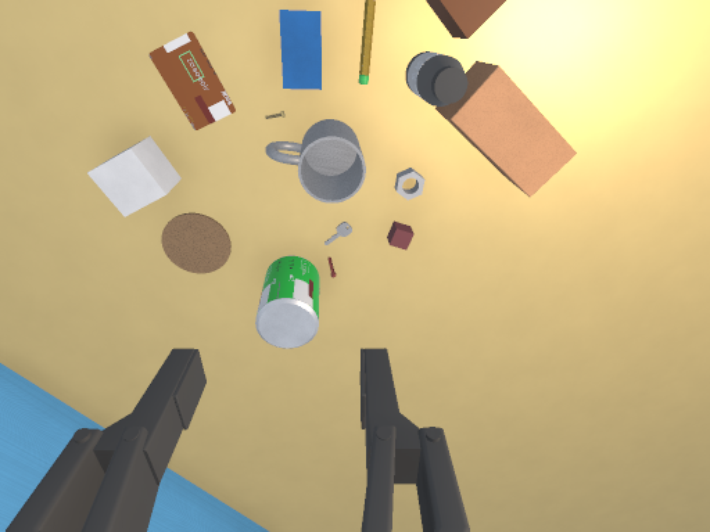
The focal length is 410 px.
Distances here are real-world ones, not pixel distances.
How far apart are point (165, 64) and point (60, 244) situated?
27.4 centimetres

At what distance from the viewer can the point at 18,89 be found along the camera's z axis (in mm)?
440

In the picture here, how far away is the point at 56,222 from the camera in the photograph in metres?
0.52

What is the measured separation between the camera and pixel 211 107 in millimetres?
461

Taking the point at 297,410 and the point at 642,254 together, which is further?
the point at 297,410

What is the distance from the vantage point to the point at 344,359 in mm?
662

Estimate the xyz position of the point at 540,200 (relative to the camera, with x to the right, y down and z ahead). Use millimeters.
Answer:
(244, -87, 546)

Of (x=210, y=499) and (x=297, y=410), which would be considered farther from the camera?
(x=210, y=499)

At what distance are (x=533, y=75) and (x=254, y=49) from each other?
0.31 metres

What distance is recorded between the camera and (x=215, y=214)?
0.53m

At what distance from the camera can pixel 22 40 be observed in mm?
419

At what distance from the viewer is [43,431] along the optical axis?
618 millimetres

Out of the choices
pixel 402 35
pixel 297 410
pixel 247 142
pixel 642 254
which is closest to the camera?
pixel 402 35

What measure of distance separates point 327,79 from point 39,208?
38.4 centimetres

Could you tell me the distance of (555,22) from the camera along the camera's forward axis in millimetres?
443

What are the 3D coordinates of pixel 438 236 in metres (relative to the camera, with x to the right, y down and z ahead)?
(0.114, -0.041, 0.562)

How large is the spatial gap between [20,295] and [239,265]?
30.2 cm
